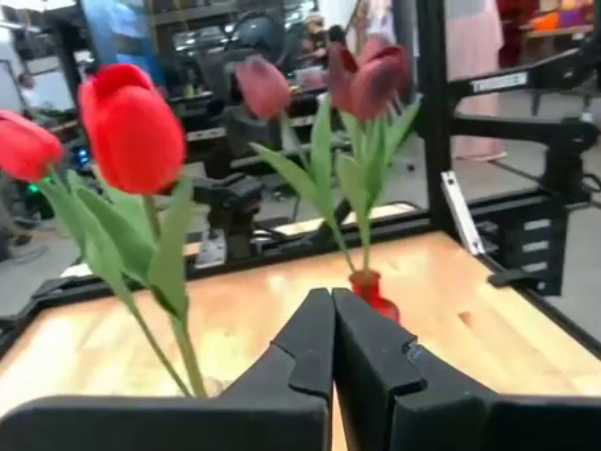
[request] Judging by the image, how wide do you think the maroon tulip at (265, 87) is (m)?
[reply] Roughly 0.035 meters.
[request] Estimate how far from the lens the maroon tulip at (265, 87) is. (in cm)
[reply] 33.6 centimeters.
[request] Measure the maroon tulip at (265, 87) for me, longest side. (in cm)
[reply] It's about 5.3 centimeters long.
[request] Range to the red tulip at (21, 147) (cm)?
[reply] Its depth is about 25.8 centimeters.
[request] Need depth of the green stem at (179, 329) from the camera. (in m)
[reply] 0.239 meters, roughly.
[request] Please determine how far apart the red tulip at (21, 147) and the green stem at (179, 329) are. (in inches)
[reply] Roughly 5.9 inches in a straight line.
